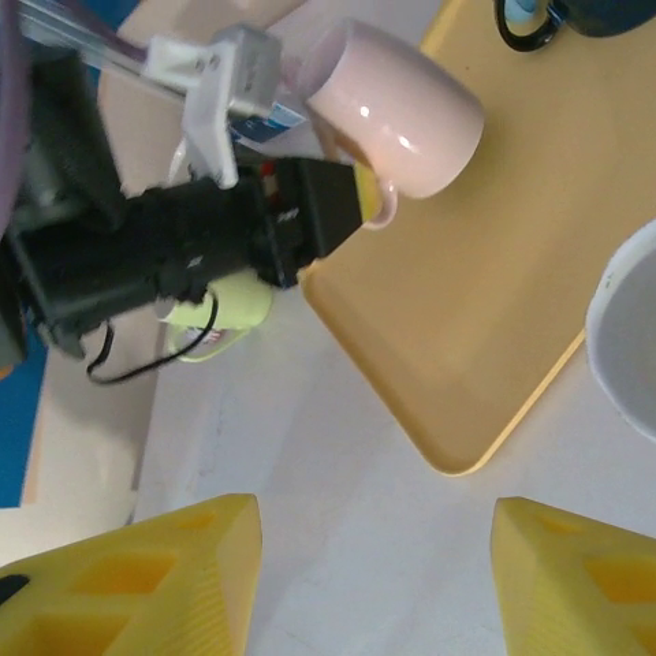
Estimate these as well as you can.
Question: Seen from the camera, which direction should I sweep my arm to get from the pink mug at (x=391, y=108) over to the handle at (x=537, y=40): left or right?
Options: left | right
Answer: right

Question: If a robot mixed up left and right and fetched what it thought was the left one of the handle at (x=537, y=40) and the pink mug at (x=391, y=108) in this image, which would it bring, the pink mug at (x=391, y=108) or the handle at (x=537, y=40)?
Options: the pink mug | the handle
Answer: the handle

